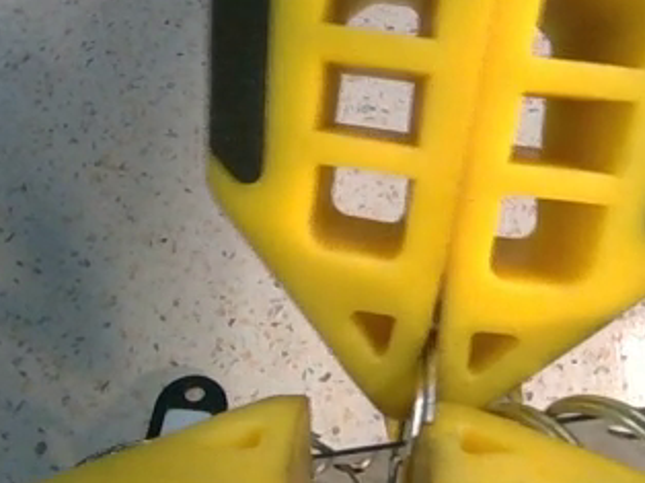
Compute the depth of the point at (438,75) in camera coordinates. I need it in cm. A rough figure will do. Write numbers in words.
Seven centimetres.

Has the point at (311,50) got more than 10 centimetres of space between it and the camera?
No.

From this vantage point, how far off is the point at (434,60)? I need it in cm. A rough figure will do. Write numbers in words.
Seven centimetres.

